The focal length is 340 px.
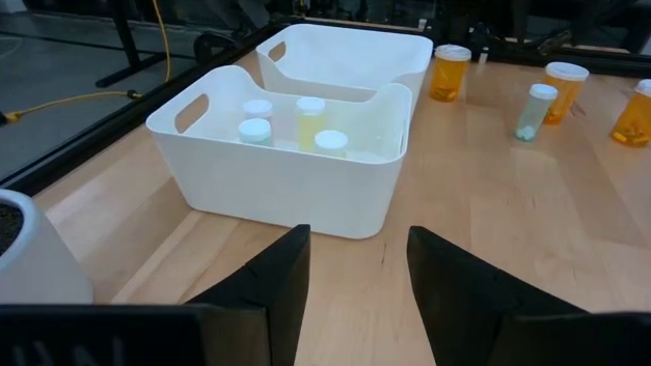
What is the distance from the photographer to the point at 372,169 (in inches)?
8.52

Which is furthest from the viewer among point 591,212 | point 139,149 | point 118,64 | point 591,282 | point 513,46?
point 118,64

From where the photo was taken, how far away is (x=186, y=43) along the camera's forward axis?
2.98m

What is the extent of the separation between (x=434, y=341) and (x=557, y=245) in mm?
245

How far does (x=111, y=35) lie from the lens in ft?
10.24

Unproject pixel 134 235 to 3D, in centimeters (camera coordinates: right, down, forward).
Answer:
(-15.2, 4.2, 26.7)

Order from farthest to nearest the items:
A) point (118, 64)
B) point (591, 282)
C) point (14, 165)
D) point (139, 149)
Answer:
point (118, 64), point (14, 165), point (139, 149), point (591, 282)

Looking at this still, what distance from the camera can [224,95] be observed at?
33.7cm

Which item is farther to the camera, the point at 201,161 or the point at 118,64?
the point at 118,64

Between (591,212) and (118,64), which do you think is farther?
(118,64)

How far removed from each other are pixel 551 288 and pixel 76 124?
7.542 ft

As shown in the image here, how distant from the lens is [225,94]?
0.34 meters

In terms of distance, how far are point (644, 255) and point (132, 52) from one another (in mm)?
2907

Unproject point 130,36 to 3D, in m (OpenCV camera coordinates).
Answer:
(-1.399, -1.049, 2.410)

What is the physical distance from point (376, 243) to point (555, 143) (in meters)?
0.28

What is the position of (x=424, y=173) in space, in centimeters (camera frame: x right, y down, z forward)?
(10.0, -0.9, 34.0)

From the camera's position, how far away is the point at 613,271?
9.78 inches

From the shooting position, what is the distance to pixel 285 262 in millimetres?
78

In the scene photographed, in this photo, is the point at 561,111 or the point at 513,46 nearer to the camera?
the point at 561,111

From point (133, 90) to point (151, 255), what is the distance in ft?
7.72

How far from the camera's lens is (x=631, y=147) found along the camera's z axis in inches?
15.16

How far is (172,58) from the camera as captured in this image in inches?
105.39

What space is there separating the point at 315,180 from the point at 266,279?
0.17m
